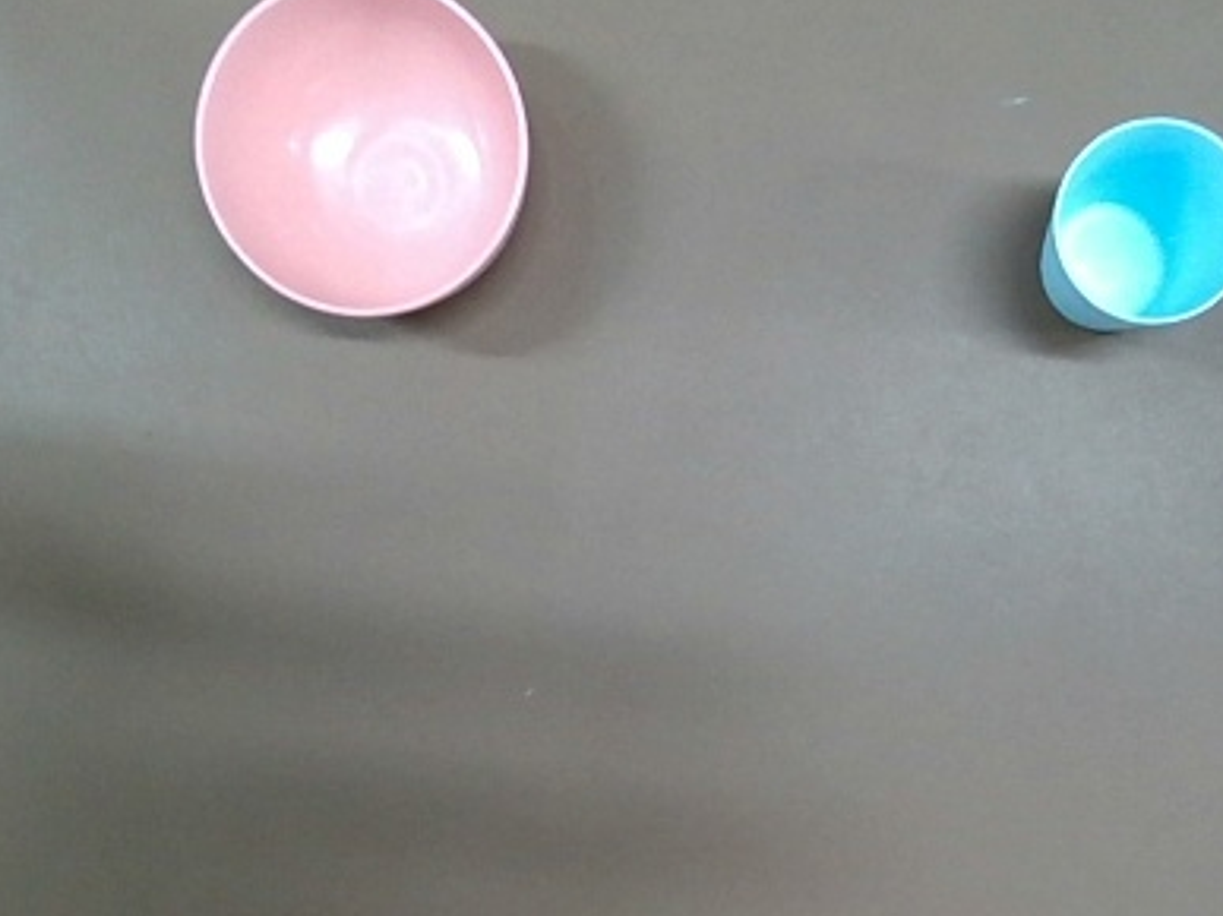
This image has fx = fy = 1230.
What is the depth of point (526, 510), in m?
0.557
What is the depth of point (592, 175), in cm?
54.0
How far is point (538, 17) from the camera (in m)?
0.534
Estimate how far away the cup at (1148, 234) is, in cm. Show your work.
Physical span ≈ 8.4 cm
Edges: (1148, 121), (1148, 326)
Span in the image = 326 − 121 = 205 px
Distance from the camera = focal length × physical span / span in the image = 1230 × 8.4 / 205 = 50.4 cm
